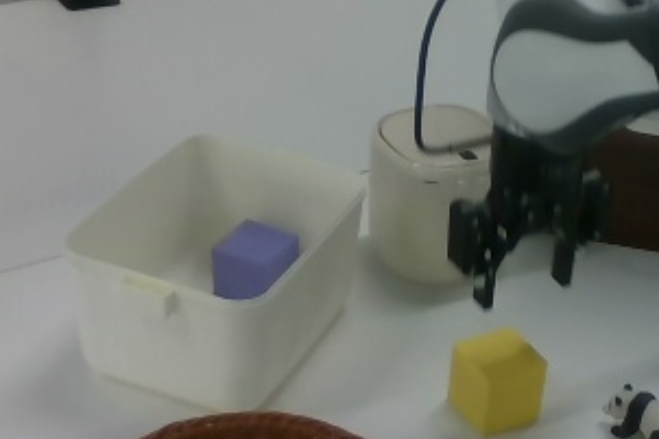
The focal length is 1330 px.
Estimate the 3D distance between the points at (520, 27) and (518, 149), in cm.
18.2
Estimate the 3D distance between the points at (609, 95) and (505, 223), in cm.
26.1
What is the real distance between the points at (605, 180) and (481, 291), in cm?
13.4
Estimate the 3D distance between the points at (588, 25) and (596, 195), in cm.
29.8
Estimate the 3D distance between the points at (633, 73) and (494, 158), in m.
0.255
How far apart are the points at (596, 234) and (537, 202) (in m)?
0.079
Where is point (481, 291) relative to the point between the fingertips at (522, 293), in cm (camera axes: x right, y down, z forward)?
-3.5, -0.3, -3.6
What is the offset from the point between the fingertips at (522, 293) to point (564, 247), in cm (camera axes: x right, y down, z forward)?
3.4, -3.8, -0.5
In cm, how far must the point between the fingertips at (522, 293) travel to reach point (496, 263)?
6.4
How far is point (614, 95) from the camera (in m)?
0.793
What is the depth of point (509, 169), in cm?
100.7
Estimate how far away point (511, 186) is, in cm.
101.3
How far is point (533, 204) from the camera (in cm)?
104.4
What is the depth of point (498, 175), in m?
1.019
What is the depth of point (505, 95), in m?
0.838
